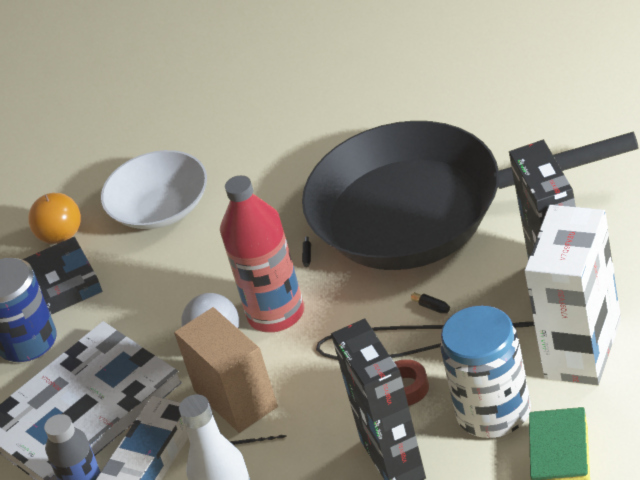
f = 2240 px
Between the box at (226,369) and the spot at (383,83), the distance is 60 centimetres.
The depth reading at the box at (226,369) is 245 centimetres.
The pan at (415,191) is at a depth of 274 centimetres.
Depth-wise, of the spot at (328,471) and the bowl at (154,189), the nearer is the spot at (328,471).
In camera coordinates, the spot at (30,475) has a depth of 253 centimetres.
